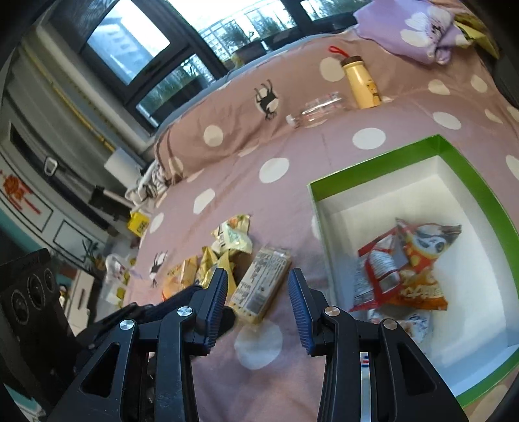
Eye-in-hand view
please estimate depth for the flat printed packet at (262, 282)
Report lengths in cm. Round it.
26cm.
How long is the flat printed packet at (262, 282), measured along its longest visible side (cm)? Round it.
11cm.
